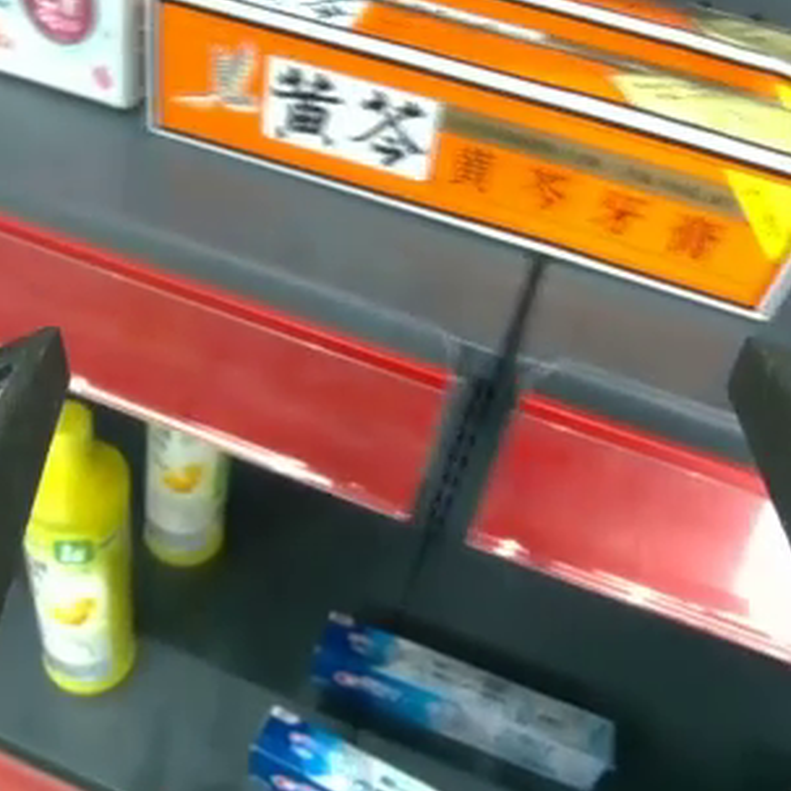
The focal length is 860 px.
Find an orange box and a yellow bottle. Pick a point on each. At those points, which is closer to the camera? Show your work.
Orange box: pixel (630, 168), depth: about 22.6 cm
Yellow bottle: pixel (79, 512), depth: about 44.3 cm
Comparison: 22.6 < 44.3
Closer to the camera: orange box
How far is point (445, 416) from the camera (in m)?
0.216
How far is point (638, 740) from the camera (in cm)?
60.1
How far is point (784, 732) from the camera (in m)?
0.620
